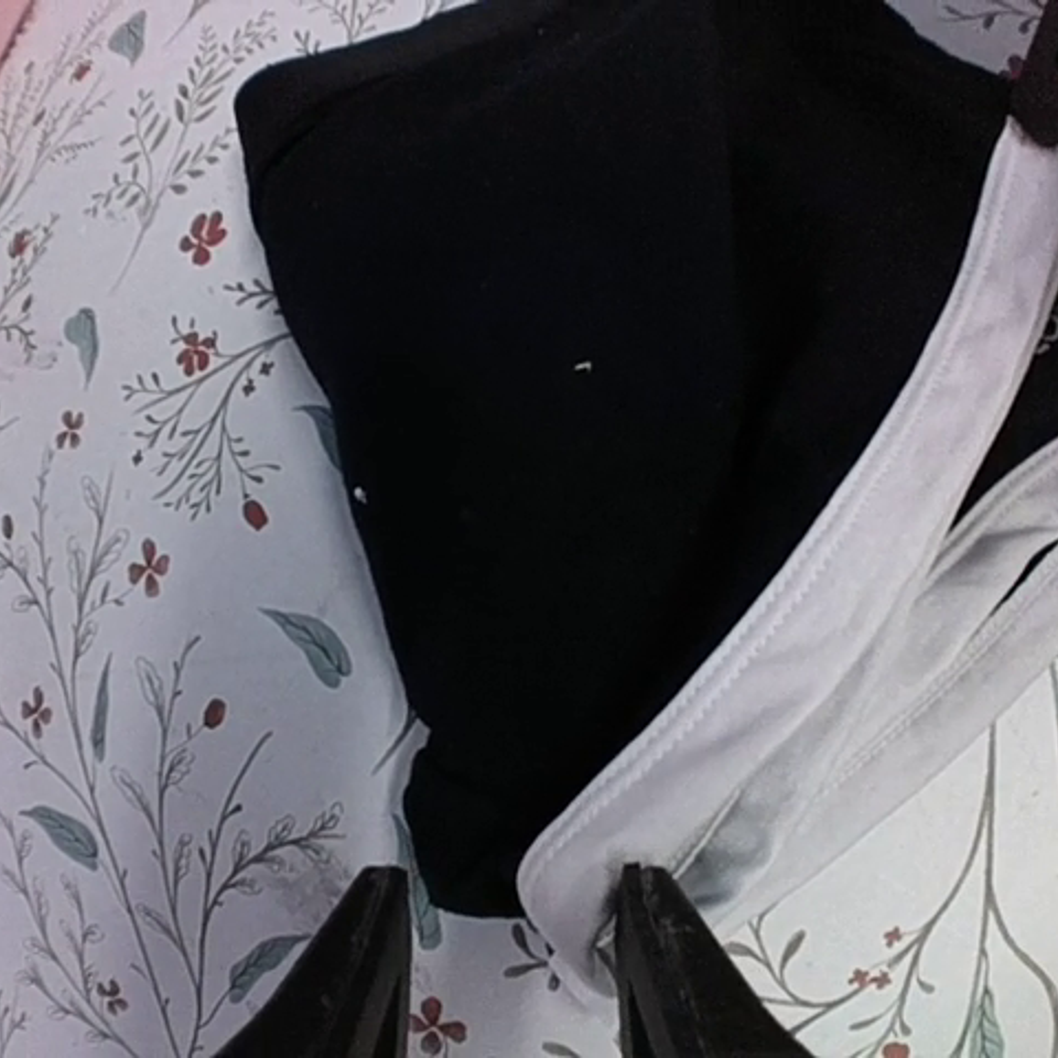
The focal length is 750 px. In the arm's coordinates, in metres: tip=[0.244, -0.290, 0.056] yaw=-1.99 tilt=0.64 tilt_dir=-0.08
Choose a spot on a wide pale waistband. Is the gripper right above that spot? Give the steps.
Wide pale waistband: pixel (871, 629)
Spot straight below the gripper: (533, 872)
Error right in the image ~ 0.054 m
Error up in the image ~ 0.036 m
Image right, in the arm's axes = (cos(yaw), sin(yaw)) = (cos(-1.99), sin(-1.99)) = (-0.407, -0.913)
Image up, in the arm's axes = (-sin(yaw), cos(yaw)) = (0.913, -0.407)
Move = error right * image right + error up * image up = 0.054 * (-0.407, -0.913) + 0.036 * (0.913, -0.407) = (0.011, -0.064) m
Target = tip + move = (0.244, -0.290) + (0.011, -0.064) = (0.255, -0.354) m
Distance to move = sqrt(0.011**2 + (-0.064)**2) = 0.065 m
Lined up (within 0.02 m)? 0.065 >= 0.02, so no
